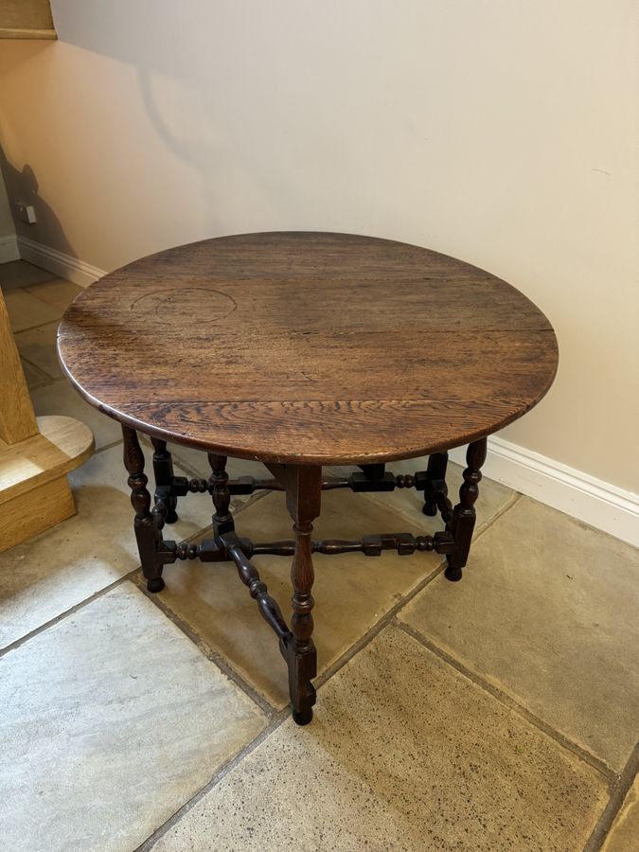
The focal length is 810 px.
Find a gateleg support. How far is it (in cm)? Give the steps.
Location: (302, 583)
Edge pixels: (300, 466), (302, 723)
Span in the image = √((302 - 300)² + (723 - 466)²) = 257 px
Actual span ≈ 54.4 cm
Distance = focal length · actual span / span in the image = 810 · 54.4 / 257 = 171.5 cm
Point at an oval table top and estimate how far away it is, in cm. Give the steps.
Location: (308, 349)
Edge pixels: (58, 342), (554, 357)
Span in the image = √((554 - 58)² + (357 - 342)²) = 496 px
Actual span ≈ 105.1 cm
Distance = focal length · actual span / span in the image = 810 · 105.1 / 496 = 171.6 cm
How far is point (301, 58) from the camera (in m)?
2.44
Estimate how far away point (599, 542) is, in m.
2.34
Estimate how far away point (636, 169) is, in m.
1.97
